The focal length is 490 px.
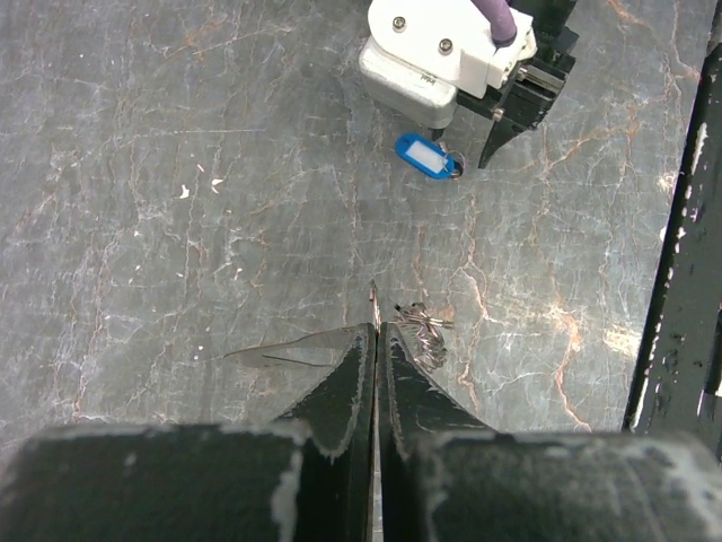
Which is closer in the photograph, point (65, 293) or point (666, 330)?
point (666, 330)

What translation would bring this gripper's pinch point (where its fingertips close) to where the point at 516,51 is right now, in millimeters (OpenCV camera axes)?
(52, -99, 26)

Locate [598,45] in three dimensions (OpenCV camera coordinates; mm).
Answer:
(194, -184, 387)

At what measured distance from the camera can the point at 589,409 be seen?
12.70 inches

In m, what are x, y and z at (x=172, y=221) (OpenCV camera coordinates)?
(-0.140, -0.037, 0.370)

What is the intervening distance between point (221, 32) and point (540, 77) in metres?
0.293

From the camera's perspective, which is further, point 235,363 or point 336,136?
point 336,136

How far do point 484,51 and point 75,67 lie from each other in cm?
37.3

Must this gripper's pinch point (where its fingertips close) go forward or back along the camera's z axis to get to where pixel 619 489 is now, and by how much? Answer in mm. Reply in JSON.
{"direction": "back", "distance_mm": 119}

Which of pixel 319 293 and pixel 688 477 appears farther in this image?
pixel 319 293

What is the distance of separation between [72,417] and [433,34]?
0.333 meters

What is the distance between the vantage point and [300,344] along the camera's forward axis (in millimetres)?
343

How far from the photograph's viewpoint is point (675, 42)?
38.5 centimetres

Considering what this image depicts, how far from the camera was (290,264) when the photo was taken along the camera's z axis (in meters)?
0.357

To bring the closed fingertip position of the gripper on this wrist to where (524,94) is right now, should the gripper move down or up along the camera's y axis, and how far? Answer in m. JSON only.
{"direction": "up", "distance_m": 0.100}

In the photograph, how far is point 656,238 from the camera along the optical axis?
1.139 feet

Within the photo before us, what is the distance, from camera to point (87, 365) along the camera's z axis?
348 millimetres

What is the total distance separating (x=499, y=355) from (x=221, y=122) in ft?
0.899

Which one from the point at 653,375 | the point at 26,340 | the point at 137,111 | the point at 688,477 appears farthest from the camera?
the point at 137,111

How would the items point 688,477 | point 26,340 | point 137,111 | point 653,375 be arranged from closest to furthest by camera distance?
point 688,477 < point 653,375 < point 26,340 < point 137,111

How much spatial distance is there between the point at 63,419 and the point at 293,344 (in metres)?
0.164

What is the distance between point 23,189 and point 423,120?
33.7 cm

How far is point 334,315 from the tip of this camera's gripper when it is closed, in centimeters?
19.9

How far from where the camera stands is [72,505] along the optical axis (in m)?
0.031

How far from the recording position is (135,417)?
338mm

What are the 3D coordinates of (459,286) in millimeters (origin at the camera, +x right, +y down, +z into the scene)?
(71, 11, 347)

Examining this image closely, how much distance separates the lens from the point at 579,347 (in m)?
0.333
